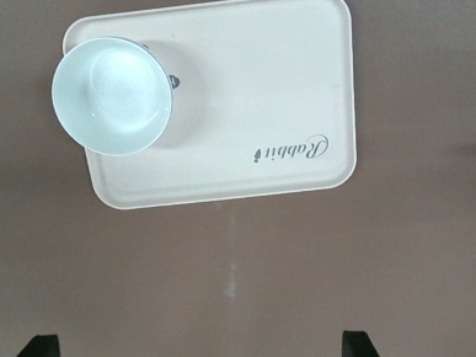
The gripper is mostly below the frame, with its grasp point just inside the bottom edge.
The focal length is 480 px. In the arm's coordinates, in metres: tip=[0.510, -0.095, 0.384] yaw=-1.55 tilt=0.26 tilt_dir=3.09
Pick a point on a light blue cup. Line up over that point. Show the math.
Light blue cup: pixel (111, 85)
Going straight down, the gripper lands at: (230, 98)
Offset right in the picture ≈ -0.128 m
Offset up in the picture ≈ 0.020 m
Picture right, in the arm's axes = (cos(yaw), sin(yaw)) = (cos(-1.55), sin(-1.55)) = (0.021, -1.000)
Picture up, in the arm's axes = (-sin(yaw), cos(yaw)) = (1.000, 0.021)
Move = offset right × picture right + offset up × picture up = -0.128 × (0.021, -1.000) + 0.020 × (1.000, 0.021) = (0.017, 0.128) m
Target = tip + move = (0.510, -0.095) + (0.017, 0.128) = (0.527, 0.033) m
Length of the move = √(0.017² + 0.128²) = 0.129 m
Lined up to begin with (within 0.02 m)? 0.129 ≥ 0.02, so no
